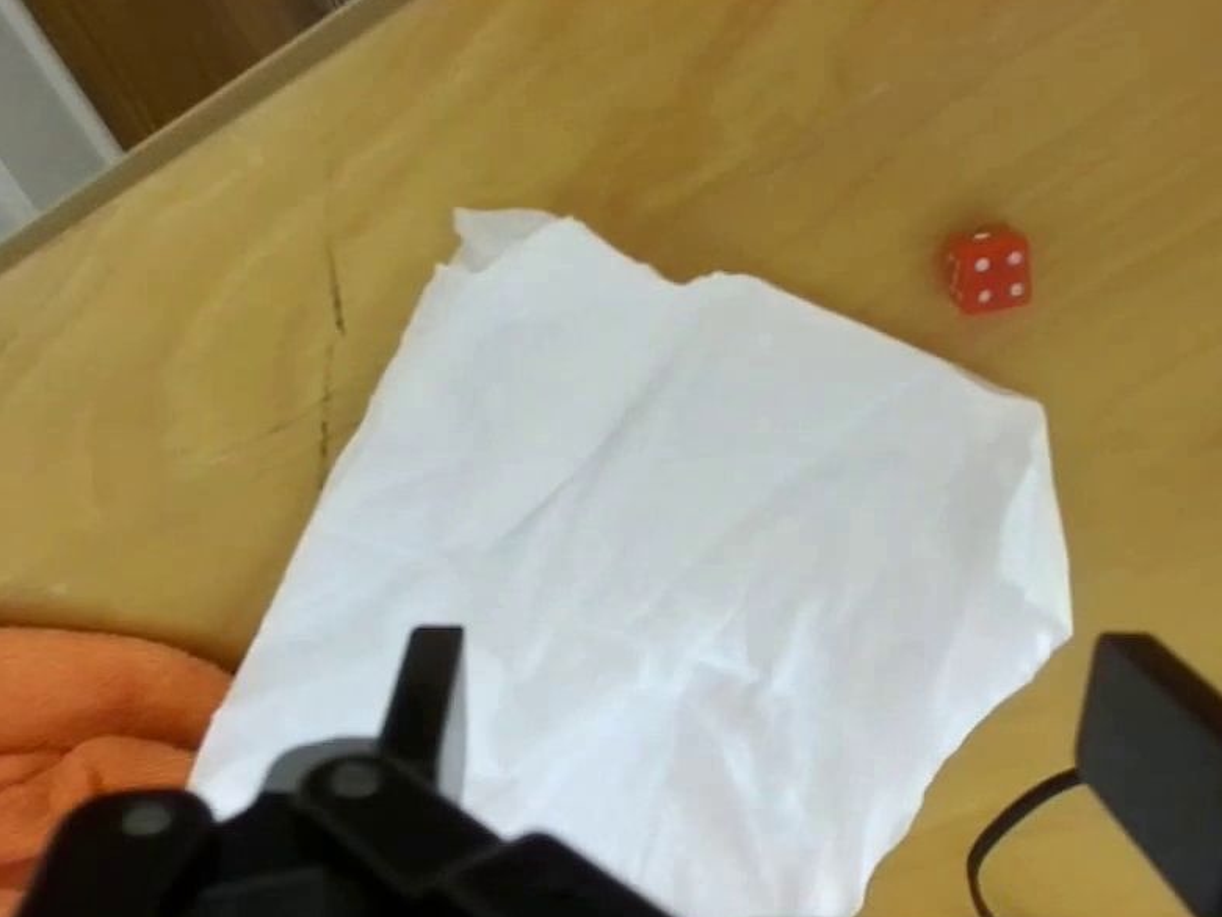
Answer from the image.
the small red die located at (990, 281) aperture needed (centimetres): 1.8
